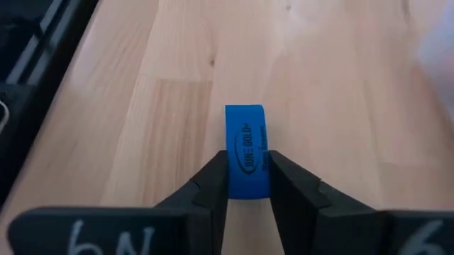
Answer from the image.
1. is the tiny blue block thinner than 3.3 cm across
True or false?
true
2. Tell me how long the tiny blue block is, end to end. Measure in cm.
4.4
